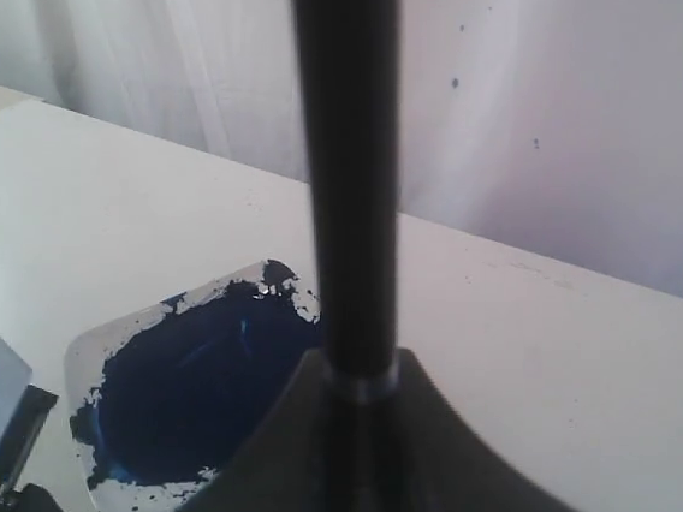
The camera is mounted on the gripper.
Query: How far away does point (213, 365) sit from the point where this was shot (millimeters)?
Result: Approximately 574 millimeters.
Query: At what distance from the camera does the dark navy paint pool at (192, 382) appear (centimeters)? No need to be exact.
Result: Approximately 56 centimeters.
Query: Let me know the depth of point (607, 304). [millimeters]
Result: Roughly 602 millimeters.
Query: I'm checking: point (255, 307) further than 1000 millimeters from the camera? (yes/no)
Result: no
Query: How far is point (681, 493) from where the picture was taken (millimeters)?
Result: Somewhere near 438 millimeters.
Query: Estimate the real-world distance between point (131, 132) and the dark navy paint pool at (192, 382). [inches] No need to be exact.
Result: ~25 inches
